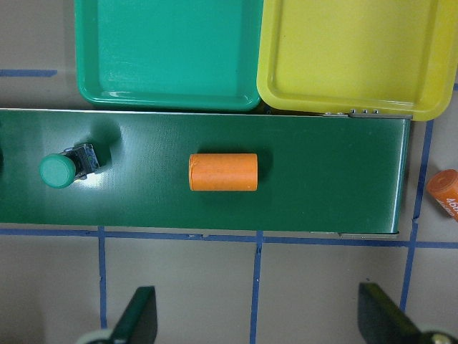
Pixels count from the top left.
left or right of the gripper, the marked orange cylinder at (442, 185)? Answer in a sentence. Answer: To line up with the marked orange cylinder at (442, 185), the gripper must shift right.
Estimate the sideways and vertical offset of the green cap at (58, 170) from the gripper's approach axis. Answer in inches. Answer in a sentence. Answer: The alignment correction needed for the green cap at (58, 170) in the gripper frame is 8.1 in left and 1.4 in up.
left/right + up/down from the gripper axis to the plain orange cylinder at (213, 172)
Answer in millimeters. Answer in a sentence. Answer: The sideways and vertical offset from the gripper's axis to the plain orange cylinder at (213, 172) is 32 mm left and 32 mm up.
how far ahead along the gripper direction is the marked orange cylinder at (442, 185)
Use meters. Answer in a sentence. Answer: Projected onto the approach axis, the distance from the fingertips to the marked orange cylinder at (442, 185) comes to 0.317 m.
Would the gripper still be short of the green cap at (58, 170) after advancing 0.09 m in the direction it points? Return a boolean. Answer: True
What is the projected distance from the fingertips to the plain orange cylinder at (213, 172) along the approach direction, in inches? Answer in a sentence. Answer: In the gripper's forward direction, the gap from the tips to the plain orange cylinder at (213, 172) measures 9.0 in.
